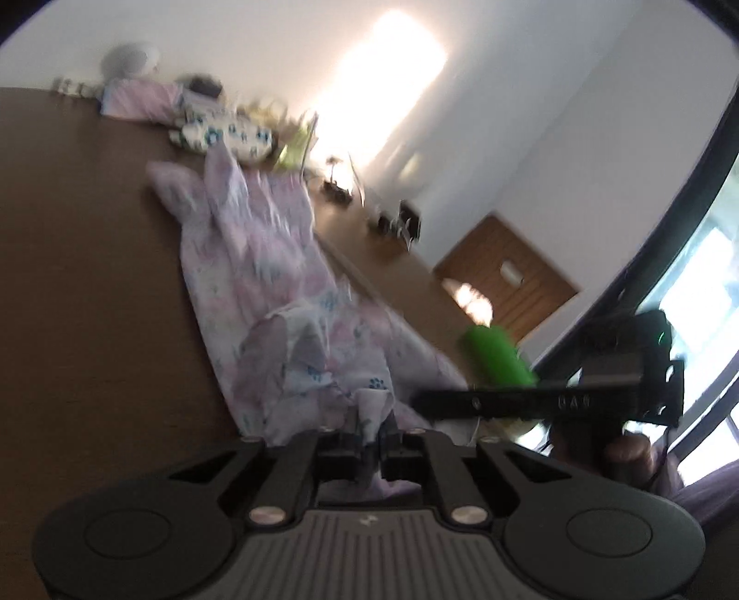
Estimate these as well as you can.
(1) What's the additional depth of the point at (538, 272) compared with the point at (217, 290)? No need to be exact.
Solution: Looks like 69 cm.
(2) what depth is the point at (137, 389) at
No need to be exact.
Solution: It's 14 cm away.
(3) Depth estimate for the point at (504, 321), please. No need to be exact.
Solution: Roughly 91 cm.
